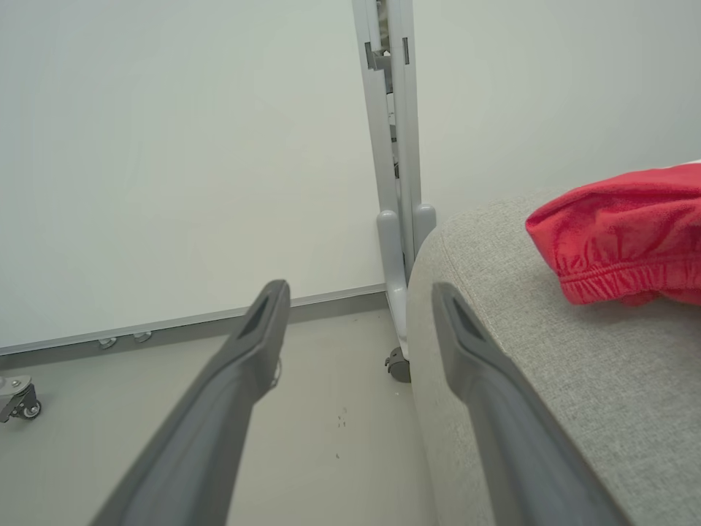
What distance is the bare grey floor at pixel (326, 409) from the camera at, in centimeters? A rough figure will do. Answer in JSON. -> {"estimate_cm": 59}
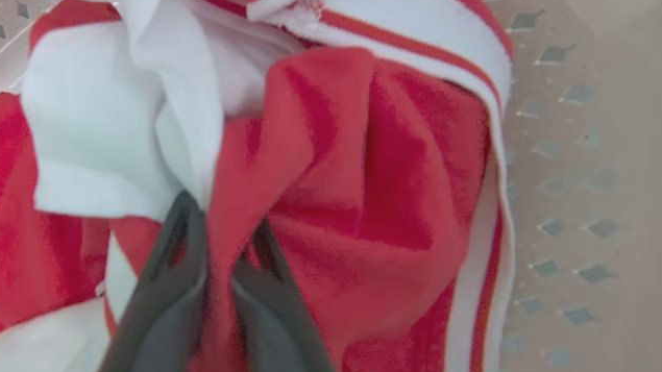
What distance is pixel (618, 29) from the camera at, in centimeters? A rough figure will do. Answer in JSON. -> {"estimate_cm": 15}
